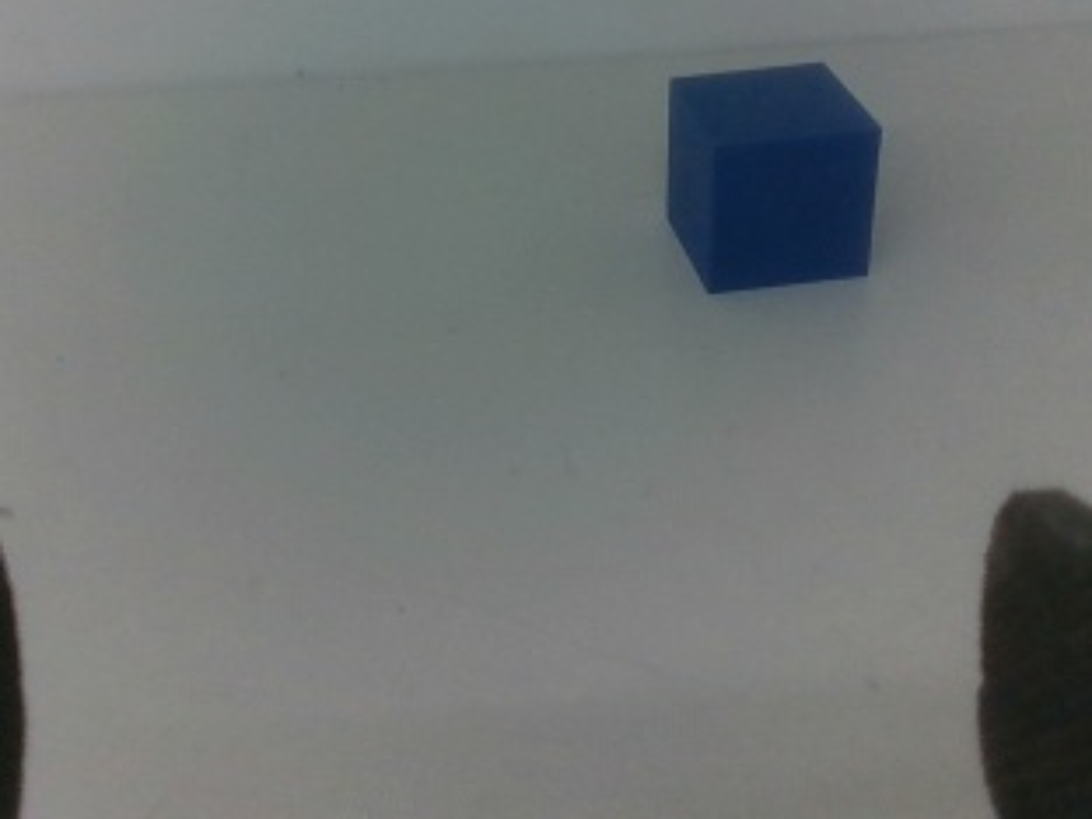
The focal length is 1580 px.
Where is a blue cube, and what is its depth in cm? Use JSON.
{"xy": [771, 131], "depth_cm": 45.4}
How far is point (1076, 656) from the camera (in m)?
0.103
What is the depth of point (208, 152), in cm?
57.4
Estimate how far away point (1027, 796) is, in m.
0.112
